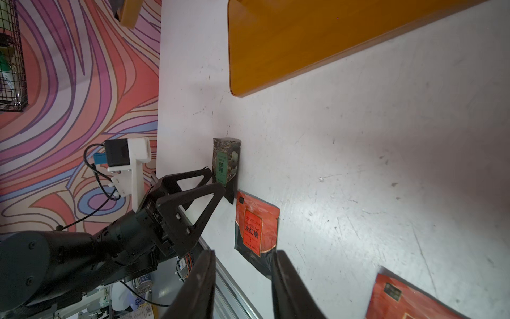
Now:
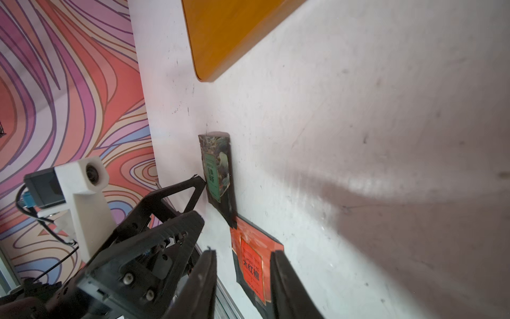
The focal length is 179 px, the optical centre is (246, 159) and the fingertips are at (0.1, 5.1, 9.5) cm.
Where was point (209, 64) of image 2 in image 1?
[244, 86]
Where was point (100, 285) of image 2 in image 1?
[162, 215]
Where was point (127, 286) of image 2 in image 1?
[178, 220]
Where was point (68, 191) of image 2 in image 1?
[133, 157]
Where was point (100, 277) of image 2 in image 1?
[162, 210]
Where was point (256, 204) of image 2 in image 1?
[262, 183]
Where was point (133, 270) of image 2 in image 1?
[180, 212]
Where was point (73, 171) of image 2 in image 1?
[140, 143]
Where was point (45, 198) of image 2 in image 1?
[114, 159]
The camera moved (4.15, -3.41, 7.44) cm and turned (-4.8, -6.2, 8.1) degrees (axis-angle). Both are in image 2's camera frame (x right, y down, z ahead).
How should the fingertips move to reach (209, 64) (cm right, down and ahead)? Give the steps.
Same point in image 1: (244, 86)
Lens distortion: small
Corrected for the turn = (244, 86) rotated by (4.8, 6.2, -8.1) degrees = (252, 67)
Disparity in x = 252 - 209 = 43 px
Pixels from centre = 252 - 246 = 6 px
Depth = (focal length · move right - pixels from centre · move ahead) / disparity = (179 · 4.15 - 6 · 7.44) / 43 = (742.85 - 44.64) / 43 = 698.21 / 43 = 16.2 cm
Right of the camera ≈ -3.4 cm
Down from the camera ≈ -8.0 cm
From the fingertips = (right, down, depth) - fingertips = (-3.4, -8.0, 16.2) - (0.1, 5.1, 9.5) = (-3.5, -13.1, 6.7) cm
Between the fingers? no
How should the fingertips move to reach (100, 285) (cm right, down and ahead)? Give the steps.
Same point in image 1: (162, 215)
Lens distortion: small
Corrected for the turn = (162, 215) rotated by (4.8, 6.2, -8.1) degrees = (193, 206)
Disparity in x = 193 - 100 = 93 px
Pixels from centre = 193 - 246 = -53 px
Depth = (focal length · move right - pixels from centre · move ahead) / disparity = (179 · 4.15 - (-53) · 7.44) / 93 = (742.85 - (-394.32)) / 93 = 1137.17 / 93 = 12.2 cm
Right of the camera ≈ -10.0 cm
Down from the camera ≈ 8.0 cm
From the fingertips = (right, down, depth) - fingertips = (-10.0, 8.0, 12.2) - (0.1, 5.1, 9.5) = (-10.1, 2.9, 2.7) cm
Between the fingers? no
